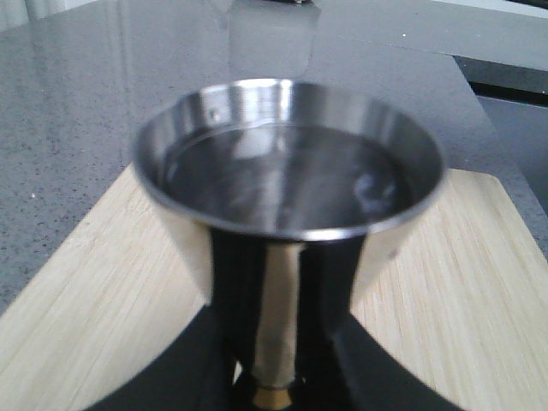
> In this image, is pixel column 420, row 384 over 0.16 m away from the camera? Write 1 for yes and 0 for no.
0
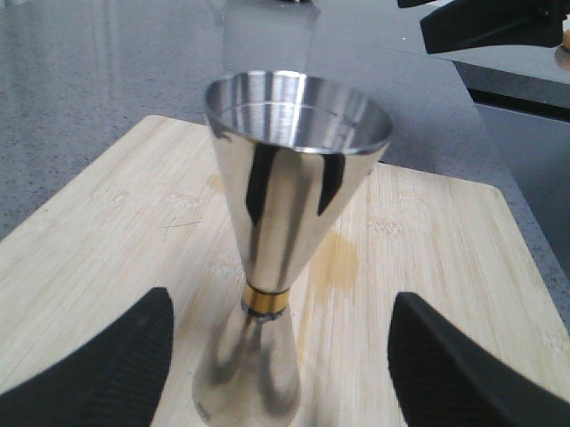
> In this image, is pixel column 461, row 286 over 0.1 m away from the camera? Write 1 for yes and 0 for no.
1
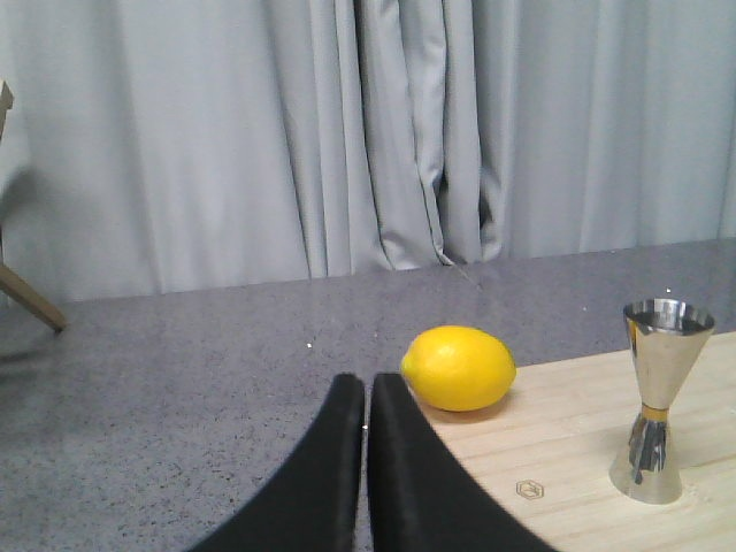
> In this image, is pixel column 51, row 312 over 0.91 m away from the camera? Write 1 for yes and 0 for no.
0
